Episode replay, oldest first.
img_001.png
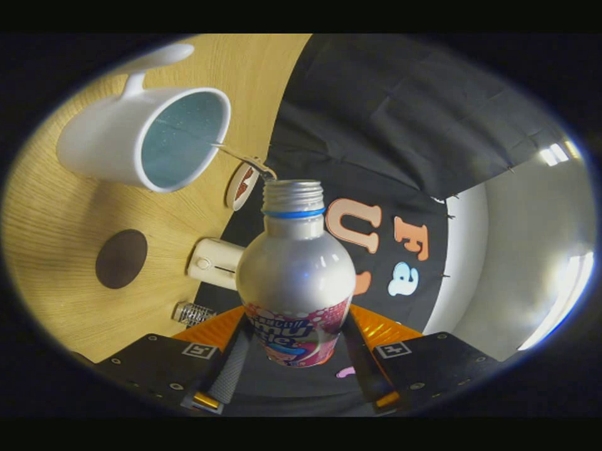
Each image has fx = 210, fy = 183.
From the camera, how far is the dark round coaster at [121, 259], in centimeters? 17 cm
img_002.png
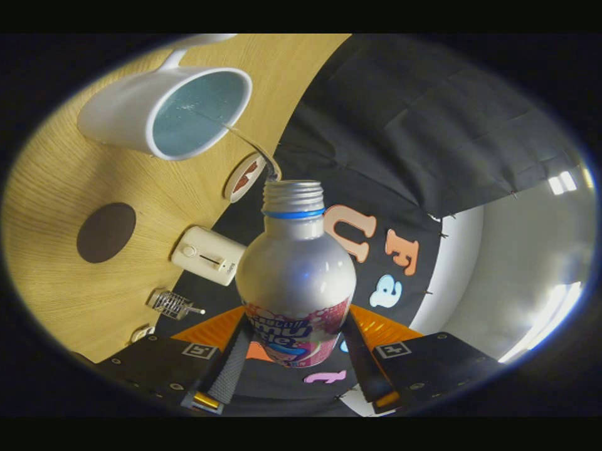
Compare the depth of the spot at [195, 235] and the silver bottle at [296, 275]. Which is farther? the spot at [195, 235]
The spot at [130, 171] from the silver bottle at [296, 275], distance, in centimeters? 21 cm
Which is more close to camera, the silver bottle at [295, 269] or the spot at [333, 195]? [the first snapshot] the silver bottle at [295, 269]
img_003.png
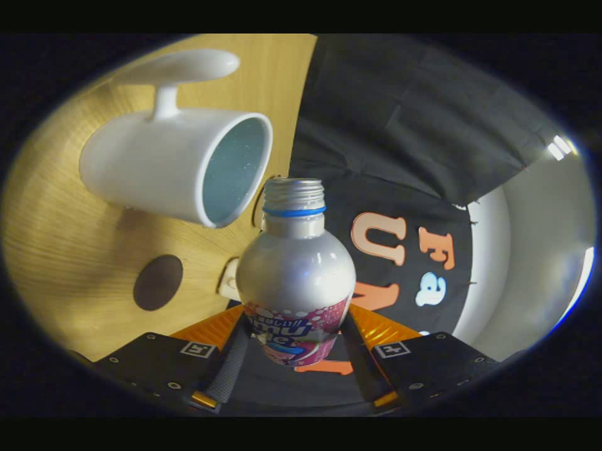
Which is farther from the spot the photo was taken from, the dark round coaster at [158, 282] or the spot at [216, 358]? the dark round coaster at [158, 282]
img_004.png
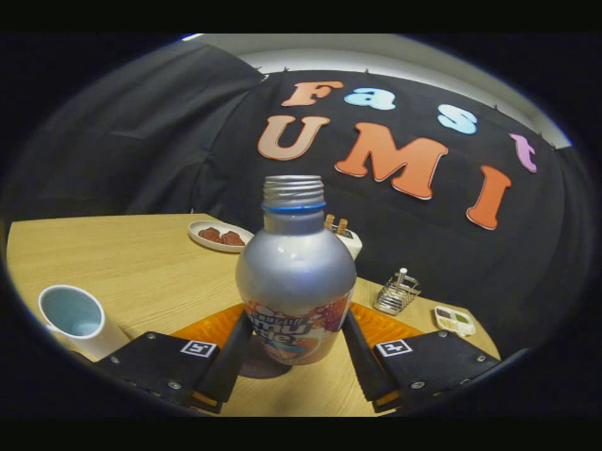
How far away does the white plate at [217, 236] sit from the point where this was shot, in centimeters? 56 cm
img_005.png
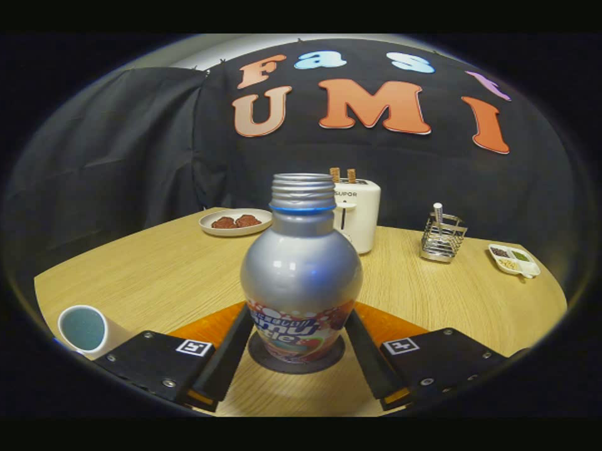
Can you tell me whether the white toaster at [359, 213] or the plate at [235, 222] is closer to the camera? the white toaster
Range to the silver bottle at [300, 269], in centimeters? 9 cm
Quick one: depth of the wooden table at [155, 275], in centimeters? 30 cm
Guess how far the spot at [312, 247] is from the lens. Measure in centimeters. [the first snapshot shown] 9 cm
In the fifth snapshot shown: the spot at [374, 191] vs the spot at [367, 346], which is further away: the spot at [374, 191]
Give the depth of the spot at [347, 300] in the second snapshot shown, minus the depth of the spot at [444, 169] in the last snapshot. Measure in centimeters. -42 cm
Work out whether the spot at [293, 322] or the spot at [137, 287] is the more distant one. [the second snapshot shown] the spot at [137, 287]
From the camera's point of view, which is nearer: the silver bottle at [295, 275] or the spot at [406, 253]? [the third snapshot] the silver bottle at [295, 275]
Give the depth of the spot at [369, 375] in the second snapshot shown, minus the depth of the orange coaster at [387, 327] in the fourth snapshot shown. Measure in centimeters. -3 cm
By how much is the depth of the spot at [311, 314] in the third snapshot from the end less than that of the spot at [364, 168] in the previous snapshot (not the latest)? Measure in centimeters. 62 cm
